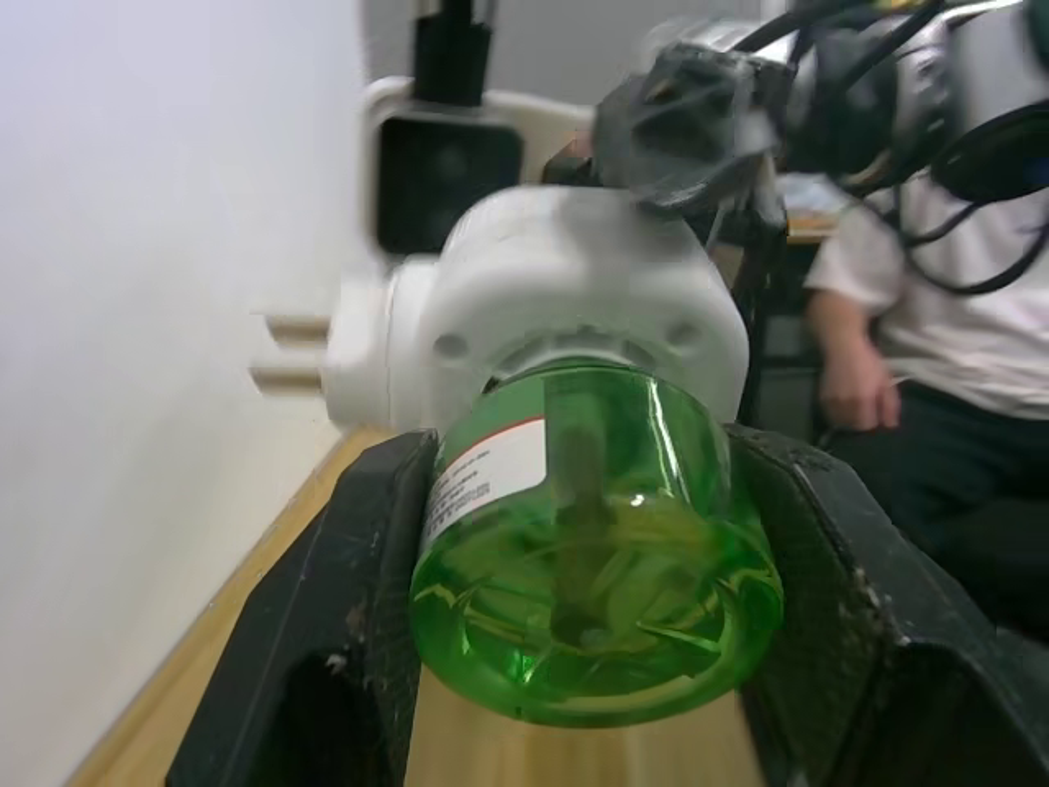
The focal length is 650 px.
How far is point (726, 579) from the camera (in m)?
0.070
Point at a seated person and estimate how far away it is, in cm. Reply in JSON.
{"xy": [918, 377], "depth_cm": 89.8}
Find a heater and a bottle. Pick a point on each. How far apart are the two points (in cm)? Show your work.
Heater: pixel (558, 313), depth ≈ 9.7 cm
Bottle: pixel (590, 543), depth ≈ 6.7 cm
Gap across the image ≈ 2.7 cm
Depth gap = 9.7 − 6.7 = 3.0 cm
Straight-line distance = √(gap across the image² + depth gap²) = √(2.7² + 3.0²) = 4.0 cm
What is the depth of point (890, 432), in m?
0.889
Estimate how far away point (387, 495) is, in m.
0.074
